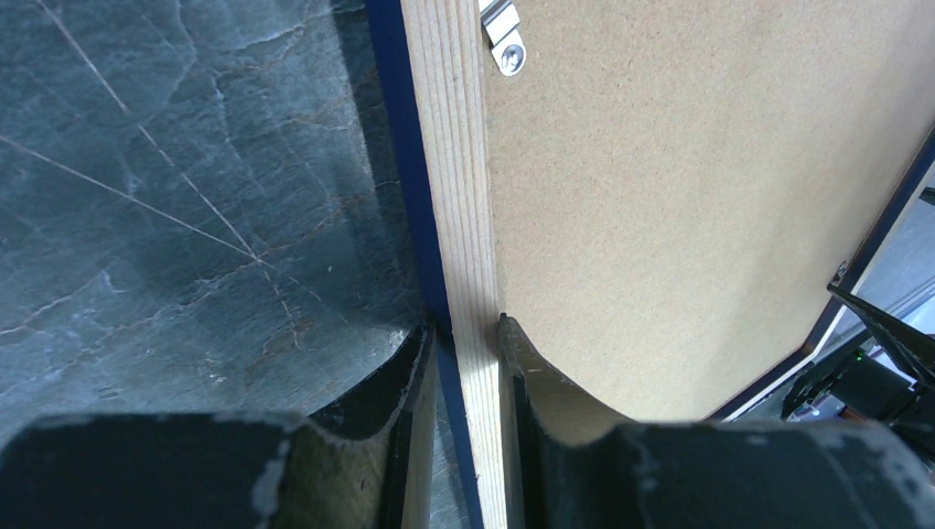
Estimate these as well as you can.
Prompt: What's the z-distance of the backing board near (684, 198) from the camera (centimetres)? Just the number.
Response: 17.5

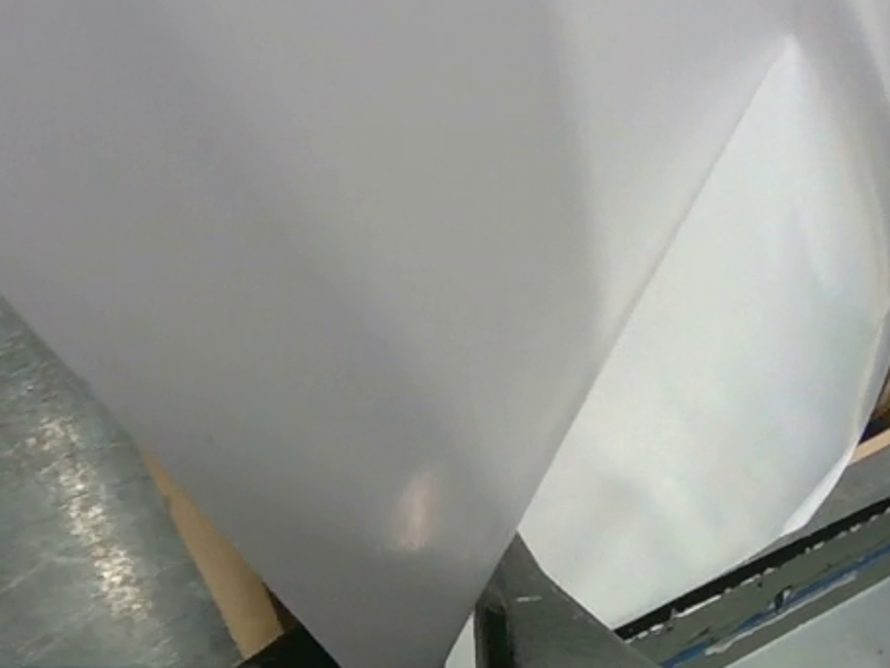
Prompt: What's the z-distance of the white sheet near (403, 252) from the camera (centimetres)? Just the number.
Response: 21.6

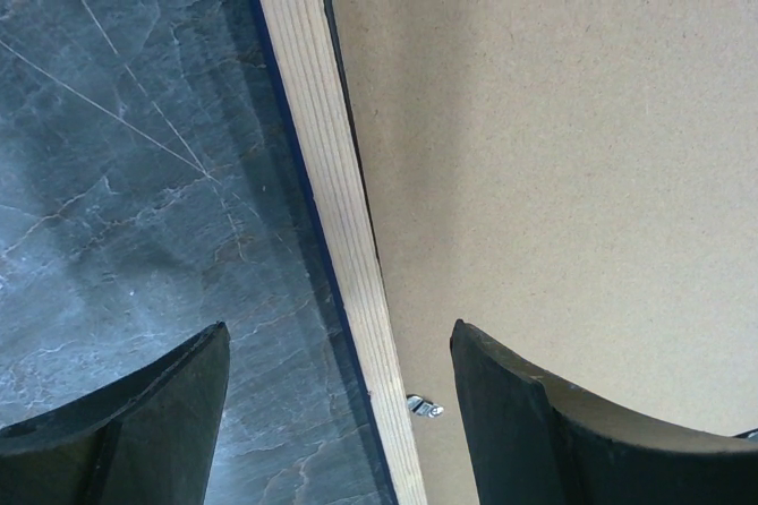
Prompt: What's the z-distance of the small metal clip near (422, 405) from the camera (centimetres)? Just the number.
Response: 22.1

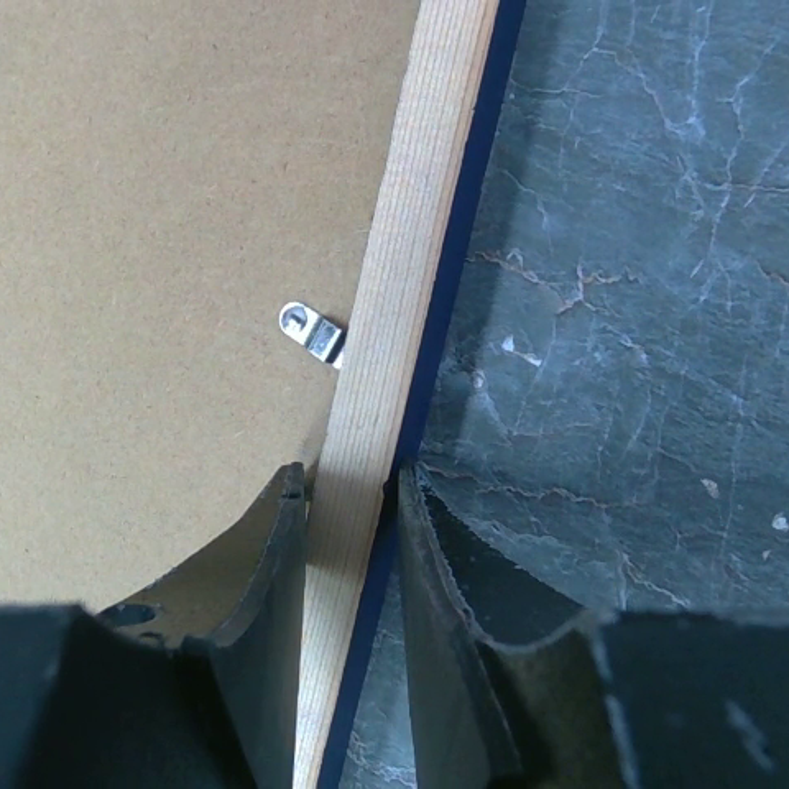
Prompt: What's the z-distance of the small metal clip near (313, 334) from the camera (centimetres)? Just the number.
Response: 15.2

